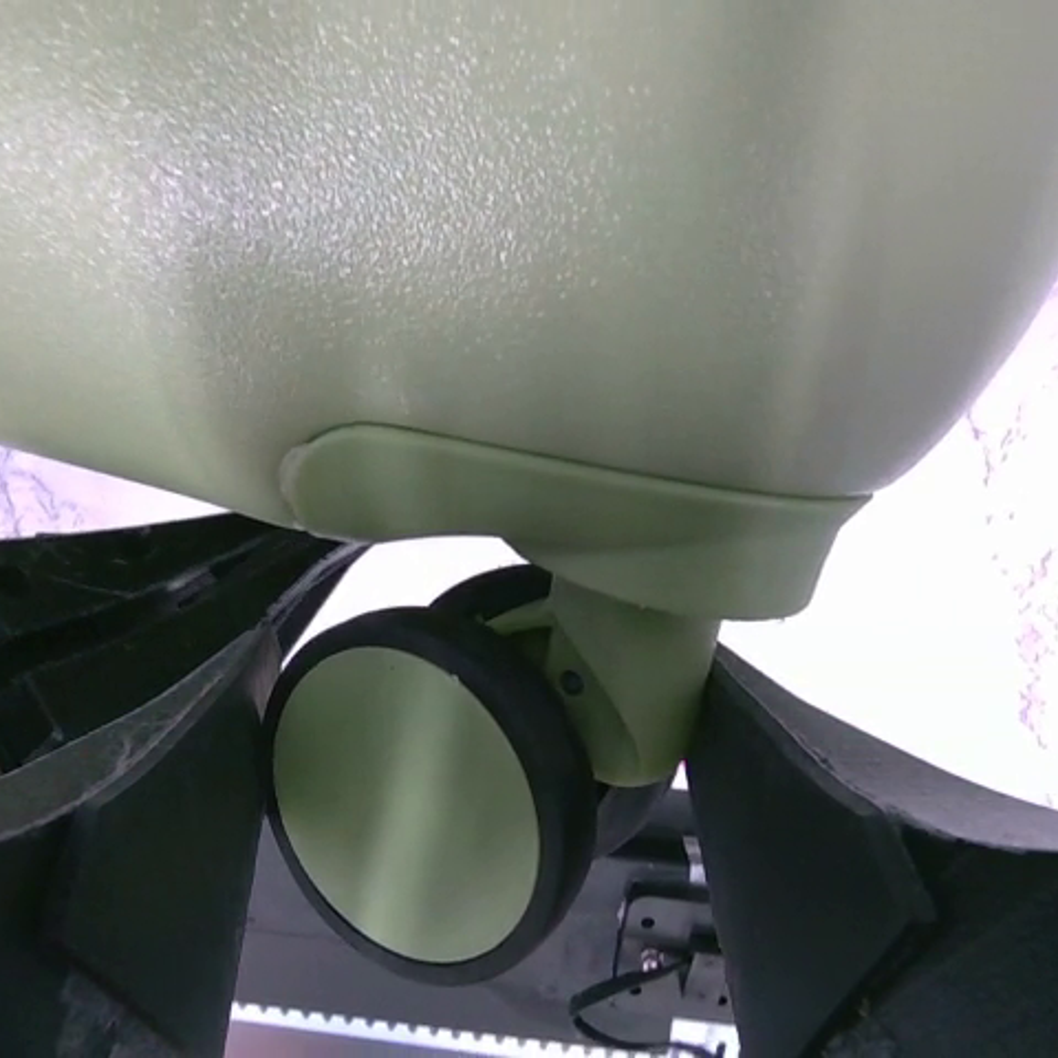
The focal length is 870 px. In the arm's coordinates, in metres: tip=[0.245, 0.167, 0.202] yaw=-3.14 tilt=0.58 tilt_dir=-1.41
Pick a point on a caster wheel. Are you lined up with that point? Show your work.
Caster wheel: pixel (433, 803)
Spot straight below the gripper: (478, 651)
Gap right in the image: about -0.001 m
Gap up in the image: about -0.003 m
Image right, in the arm's axes = (cos(yaw), sin(yaw)) = (cos(-3.14), sin(-3.14)) = (-1.000, -0.002)
Image up, in the arm's axes = (-sin(yaw), cos(yaw)) = (0.002, -1.000)
Move = gap right * image right + gap up * image up = -0.001 * (-1.000, -0.002) + (-0.003) * (0.002, -1.000) = (0.001, 0.003) m
Goal = tip + move = (0.245, 0.167) + (0.001, 0.003) = (0.246, 0.170) m
Distance to move = sqrt(0.001^2 + 0.003^2) = 0.003 m
Lined up (within 0.02 m)? 0.003 < 0.02, so yes
